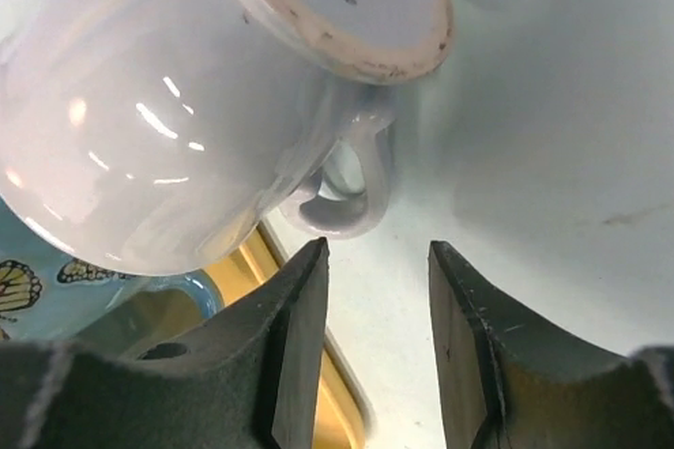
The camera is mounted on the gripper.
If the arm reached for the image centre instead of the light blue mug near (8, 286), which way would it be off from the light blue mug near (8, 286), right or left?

Right.

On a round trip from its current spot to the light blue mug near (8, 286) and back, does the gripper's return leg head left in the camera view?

No.

